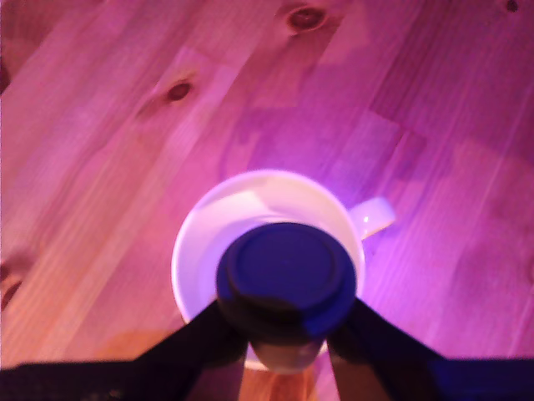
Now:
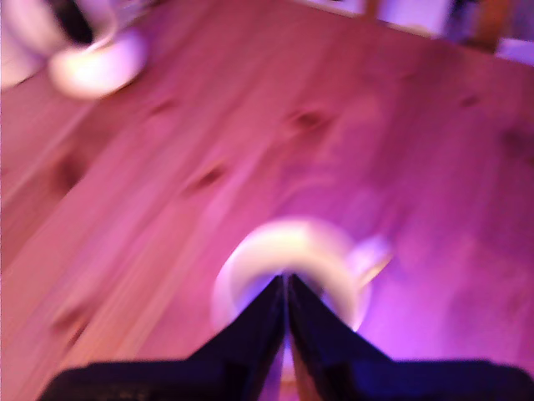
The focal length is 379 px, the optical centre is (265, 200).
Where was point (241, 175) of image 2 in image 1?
[218, 90]
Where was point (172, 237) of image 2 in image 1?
[129, 167]
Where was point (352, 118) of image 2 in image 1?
[363, 19]
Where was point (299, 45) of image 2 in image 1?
out of view
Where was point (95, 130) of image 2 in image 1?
[26, 18]
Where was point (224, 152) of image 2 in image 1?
[196, 57]
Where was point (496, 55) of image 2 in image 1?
out of view
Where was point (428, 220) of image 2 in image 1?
[444, 159]
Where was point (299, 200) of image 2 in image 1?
[290, 126]
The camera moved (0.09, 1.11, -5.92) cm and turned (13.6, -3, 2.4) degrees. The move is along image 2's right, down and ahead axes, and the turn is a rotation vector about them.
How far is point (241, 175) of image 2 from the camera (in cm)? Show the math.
In image 1: (218, 90)
Lens distortion: small
With the camera's turn undone = (218, 90) rotated by (-13.6, 3, -2.4) degrees = (237, 185)
Parallax in y = 185 − 175 = 10 px
Pixels from centre = 185 − 200 = -15 px
Depth = (focal length × move down − pixels from centre × move ahead) ÷ parallax = (379 × 1.11 − (-15) × (-5.92)) ÷ 10 = (420.69 − 88.8) ÷ 10 = 331.89 ÷ 10 = 33.2 cm
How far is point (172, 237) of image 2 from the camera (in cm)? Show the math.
In image 1: (129, 167)
Lens distortion: small
With the camera's turn undone = (129, 167) rotated by (-13.6, 3, -2.4) degrees = (151, 263)
Parallax in y = 263 − 237 = 26 px
Pixels from centre = 263 − 200 = 63 px
Depth = (focal length × move down − pixels from centre × move ahead) ÷ parallax = (379 × 1.11 − 63 × (-5.92)) ÷ 26 = (420.69 − (-372.96)) ÷ 26 = 793.65 ÷ 26 = 30.5 cm
